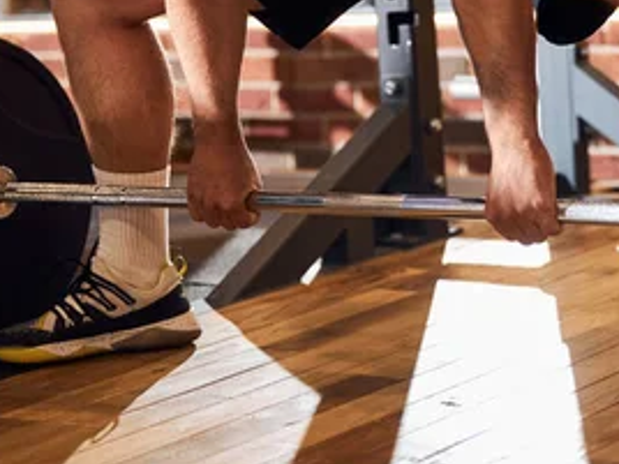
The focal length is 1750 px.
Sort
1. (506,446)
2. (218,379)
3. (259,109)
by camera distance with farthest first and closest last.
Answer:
1. (259,109)
2. (218,379)
3. (506,446)

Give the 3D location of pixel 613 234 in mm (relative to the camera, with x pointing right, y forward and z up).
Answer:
(515, 2946, -3)

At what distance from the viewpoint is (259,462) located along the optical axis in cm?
173

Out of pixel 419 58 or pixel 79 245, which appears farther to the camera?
pixel 419 58

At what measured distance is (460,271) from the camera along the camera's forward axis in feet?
8.86

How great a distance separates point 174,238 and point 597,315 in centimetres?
114

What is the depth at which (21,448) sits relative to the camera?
1.84 metres

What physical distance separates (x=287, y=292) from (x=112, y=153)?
48 centimetres

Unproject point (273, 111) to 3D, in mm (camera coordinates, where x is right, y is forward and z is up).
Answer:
(-79, 3954, 269)

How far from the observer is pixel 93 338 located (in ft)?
7.35

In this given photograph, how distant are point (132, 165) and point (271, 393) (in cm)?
41

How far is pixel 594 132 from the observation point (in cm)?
310

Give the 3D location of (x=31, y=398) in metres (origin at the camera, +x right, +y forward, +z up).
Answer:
(-0.32, 2.07, -0.19)

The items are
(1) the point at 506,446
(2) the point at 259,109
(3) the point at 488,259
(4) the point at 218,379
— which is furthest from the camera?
(2) the point at 259,109

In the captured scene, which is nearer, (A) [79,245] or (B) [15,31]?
(A) [79,245]

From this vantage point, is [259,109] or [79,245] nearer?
[79,245]

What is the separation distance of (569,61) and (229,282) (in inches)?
30.5

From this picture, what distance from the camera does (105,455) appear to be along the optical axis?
179 centimetres

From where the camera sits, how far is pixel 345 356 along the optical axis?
2.17 metres

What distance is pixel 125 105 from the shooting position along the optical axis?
224 cm

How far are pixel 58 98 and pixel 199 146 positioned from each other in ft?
1.56

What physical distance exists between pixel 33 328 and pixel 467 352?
55 cm

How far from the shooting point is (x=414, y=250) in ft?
9.60
